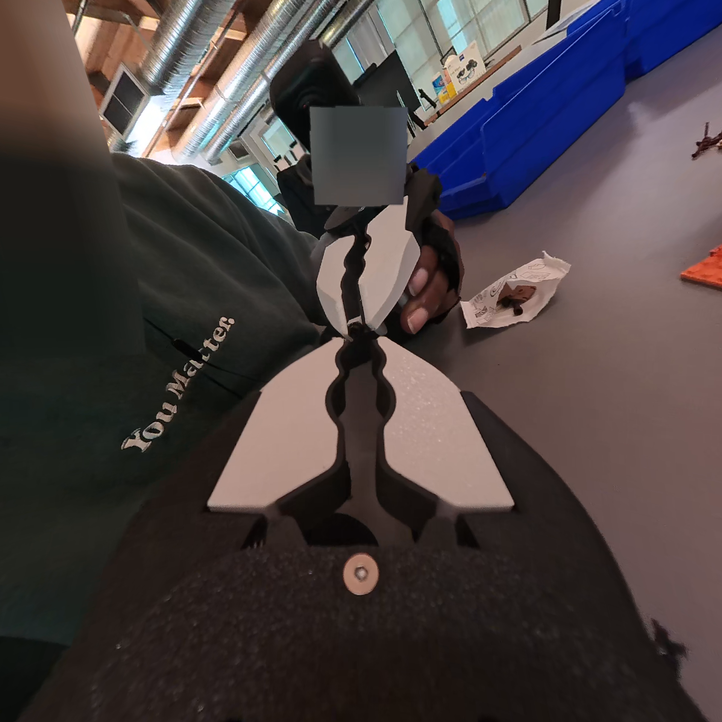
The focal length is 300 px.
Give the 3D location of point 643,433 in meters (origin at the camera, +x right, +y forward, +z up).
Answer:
(0.126, 0.135, -0.032)

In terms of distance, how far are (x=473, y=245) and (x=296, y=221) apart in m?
1.181

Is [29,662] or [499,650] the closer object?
[499,650]

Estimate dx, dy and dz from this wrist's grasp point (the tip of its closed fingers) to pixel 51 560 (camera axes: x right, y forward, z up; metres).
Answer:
(-0.159, 0.011, -0.111)

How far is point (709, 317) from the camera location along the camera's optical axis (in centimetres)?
15.3

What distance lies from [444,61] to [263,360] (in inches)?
271.29

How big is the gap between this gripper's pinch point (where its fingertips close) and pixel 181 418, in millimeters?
169

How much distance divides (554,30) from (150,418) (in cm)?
179.0

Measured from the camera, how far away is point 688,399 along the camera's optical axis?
134 millimetres

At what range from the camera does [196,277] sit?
0.277m

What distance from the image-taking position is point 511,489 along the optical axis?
67 millimetres

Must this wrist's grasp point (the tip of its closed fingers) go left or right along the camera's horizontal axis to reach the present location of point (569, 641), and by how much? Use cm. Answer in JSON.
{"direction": "right", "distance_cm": 2.9}

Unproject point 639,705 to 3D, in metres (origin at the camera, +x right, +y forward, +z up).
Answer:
(0.035, 0.038, -0.043)

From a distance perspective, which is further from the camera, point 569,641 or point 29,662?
point 29,662

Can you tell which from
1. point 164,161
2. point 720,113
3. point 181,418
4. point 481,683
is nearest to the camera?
point 481,683

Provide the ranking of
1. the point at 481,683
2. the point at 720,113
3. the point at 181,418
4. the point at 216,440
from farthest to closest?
1. the point at 720,113
2. the point at 181,418
3. the point at 216,440
4. the point at 481,683

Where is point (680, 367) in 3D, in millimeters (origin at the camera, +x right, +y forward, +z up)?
(153, 145, -3)

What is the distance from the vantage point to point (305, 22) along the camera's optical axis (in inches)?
164.22

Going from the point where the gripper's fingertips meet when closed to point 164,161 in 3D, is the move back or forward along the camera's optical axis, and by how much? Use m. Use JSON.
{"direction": "forward", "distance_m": 4.752}

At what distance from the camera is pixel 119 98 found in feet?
10.203

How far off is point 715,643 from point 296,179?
5.093 ft

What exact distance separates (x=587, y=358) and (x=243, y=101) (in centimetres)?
650.4

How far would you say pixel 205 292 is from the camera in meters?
0.276

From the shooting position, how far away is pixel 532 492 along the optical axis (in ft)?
0.217

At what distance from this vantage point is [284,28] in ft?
13.282

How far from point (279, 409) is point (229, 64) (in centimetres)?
618.7

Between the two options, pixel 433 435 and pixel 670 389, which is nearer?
pixel 433 435
